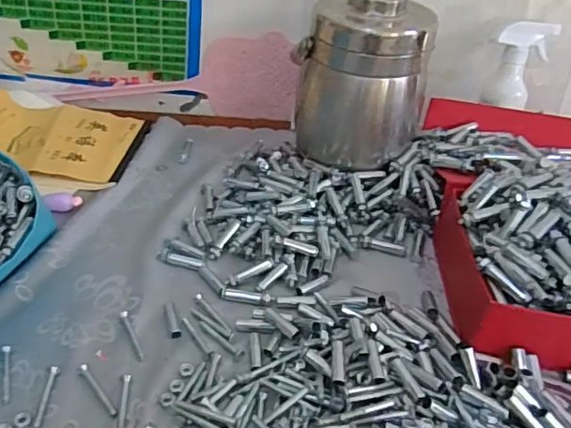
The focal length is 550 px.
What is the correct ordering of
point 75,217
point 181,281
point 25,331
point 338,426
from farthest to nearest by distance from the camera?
point 75,217 → point 181,281 → point 25,331 → point 338,426

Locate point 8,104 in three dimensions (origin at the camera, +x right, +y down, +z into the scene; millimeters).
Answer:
(-421, -167, 805)

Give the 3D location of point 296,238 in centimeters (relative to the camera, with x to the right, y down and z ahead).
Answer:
(1.1, 2.8, 61.9)

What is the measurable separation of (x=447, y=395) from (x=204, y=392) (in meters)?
0.206

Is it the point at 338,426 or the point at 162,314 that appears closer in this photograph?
the point at 338,426

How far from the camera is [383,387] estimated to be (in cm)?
47.8

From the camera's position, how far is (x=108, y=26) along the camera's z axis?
802mm

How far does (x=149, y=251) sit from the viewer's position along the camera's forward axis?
609mm

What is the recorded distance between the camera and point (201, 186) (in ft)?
2.362

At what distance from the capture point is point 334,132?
721 mm

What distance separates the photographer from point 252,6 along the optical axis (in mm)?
806

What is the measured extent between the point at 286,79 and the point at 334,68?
19.5cm

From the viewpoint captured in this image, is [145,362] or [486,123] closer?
[145,362]

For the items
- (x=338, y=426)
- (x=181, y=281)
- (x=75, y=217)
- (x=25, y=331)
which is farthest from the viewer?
(x=75, y=217)

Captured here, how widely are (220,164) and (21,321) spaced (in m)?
0.344

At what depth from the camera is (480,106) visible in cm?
79.9

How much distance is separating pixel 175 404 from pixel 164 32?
57.0 centimetres

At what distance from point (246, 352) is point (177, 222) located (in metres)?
0.200

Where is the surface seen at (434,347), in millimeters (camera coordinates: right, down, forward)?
(135, 122, 520)

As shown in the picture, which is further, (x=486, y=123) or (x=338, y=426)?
(x=486, y=123)

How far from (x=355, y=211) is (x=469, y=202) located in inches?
5.59

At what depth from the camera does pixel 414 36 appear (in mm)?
661

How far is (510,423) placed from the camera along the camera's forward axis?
1.594ft
